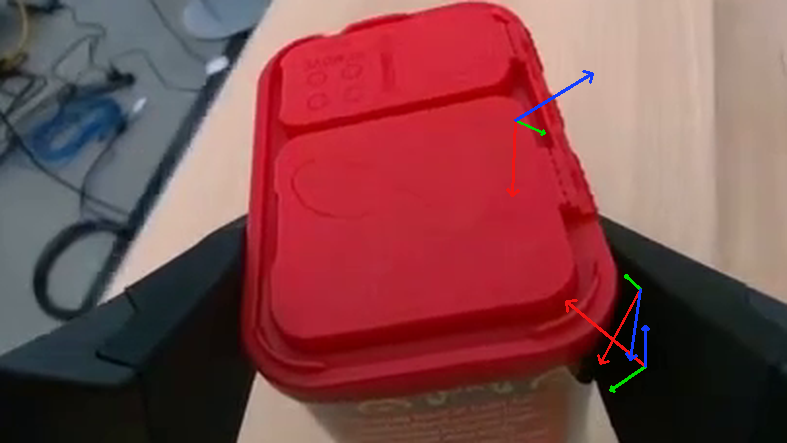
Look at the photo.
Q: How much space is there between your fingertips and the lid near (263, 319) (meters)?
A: roughly 0.036 m
